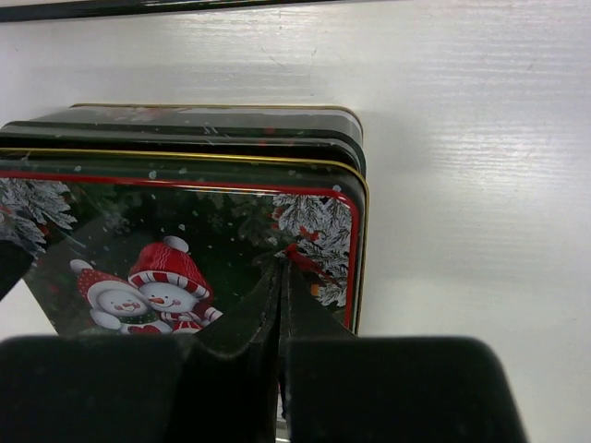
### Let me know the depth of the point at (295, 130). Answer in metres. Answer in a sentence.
The point at (295, 130) sits 0.152 m from the camera.

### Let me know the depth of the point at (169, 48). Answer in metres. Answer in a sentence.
The point at (169, 48) sits 0.177 m from the camera.

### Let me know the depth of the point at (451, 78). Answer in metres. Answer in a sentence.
The point at (451, 78) sits 0.165 m from the camera.

